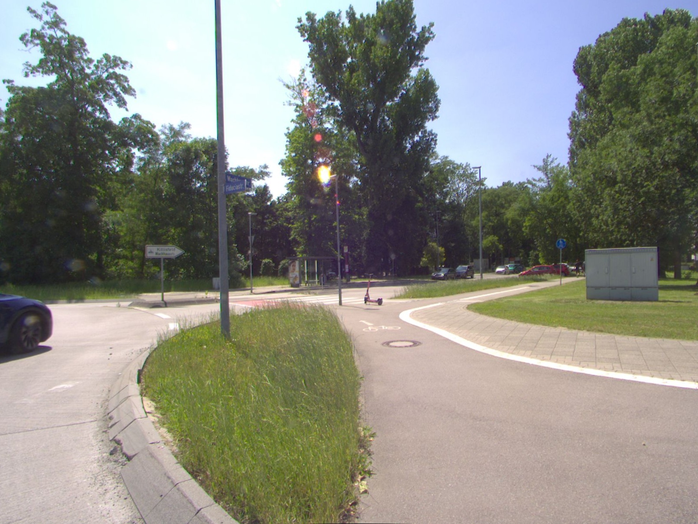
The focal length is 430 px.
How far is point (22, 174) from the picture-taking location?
31200 mm

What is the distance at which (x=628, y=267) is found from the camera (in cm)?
1364

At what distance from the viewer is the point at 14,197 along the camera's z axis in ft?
106

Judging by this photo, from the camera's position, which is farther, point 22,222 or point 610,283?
point 22,222

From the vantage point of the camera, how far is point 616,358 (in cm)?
616

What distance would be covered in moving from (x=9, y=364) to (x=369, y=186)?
47.0 m

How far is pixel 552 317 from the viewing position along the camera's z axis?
10.6m

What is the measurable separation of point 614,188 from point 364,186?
36057mm

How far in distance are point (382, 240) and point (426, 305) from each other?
1409 inches

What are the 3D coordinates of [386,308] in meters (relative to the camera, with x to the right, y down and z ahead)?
(1.37, 1.61, 15.44)

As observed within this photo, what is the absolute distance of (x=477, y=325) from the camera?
10008 millimetres

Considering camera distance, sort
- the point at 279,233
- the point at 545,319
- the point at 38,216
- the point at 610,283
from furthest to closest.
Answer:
the point at 279,233 → the point at 38,216 → the point at 610,283 → the point at 545,319

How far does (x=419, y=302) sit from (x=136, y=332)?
10.7 meters

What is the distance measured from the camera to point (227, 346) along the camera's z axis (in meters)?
7.65

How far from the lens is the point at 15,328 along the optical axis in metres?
7.32

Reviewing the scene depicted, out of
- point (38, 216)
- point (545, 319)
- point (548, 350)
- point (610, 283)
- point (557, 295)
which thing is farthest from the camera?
point (38, 216)

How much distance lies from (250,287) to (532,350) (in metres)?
29.1

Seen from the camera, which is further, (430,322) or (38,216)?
(38,216)

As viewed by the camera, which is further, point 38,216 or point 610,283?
point 38,216

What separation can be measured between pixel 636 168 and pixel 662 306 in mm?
11716

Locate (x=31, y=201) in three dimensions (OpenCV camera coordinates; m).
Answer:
(-24.77, -4.56, 33.86)

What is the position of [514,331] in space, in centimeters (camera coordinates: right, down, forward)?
(344, 139, 883)

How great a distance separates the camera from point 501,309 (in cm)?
1291
